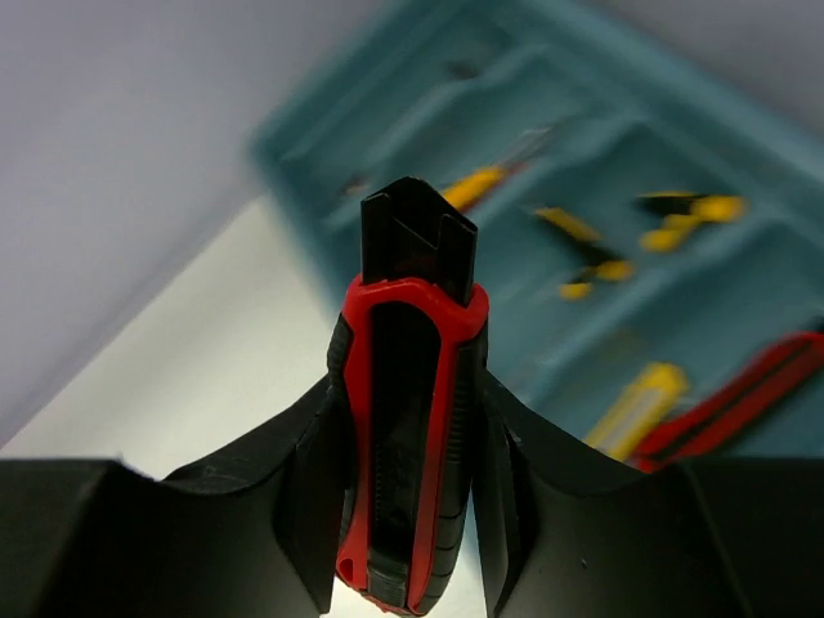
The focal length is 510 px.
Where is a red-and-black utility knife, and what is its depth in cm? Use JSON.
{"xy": [410, 425], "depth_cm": 11.2}
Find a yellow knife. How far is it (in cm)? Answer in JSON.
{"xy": [637, 410], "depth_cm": 34.2}
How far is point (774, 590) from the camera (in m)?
0.029
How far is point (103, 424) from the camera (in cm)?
63.3
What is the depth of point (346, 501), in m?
0.124
